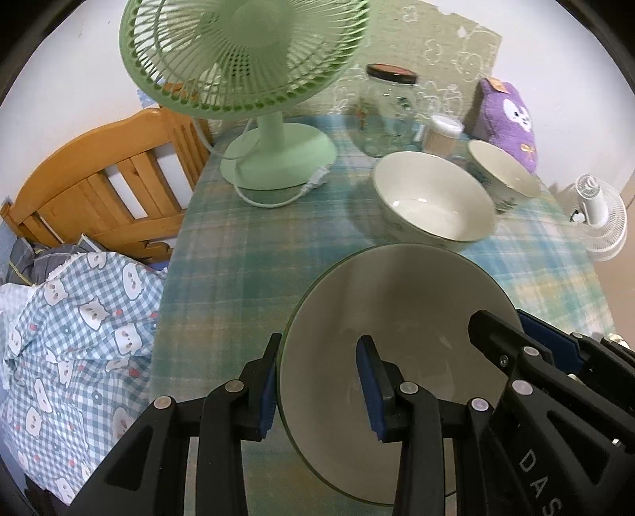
Of pixel (x=251, y=167) and pixel (x=307, y=78), the shallower in depth is pixel (x=307, y=78).
Seen from the camera, pixel (x=270, y=286) lies at a depth of 22cm.
When pixel (x=142, y=360) and pixel (x=397, y=126) are compared by camera distance, the farther is pixel (x=142, y=360).
Seen from the camera, pixel (x=179, y=356) lies at a depth of 18cm.
The depth at pixel (x=183, y=237) is 25cm.
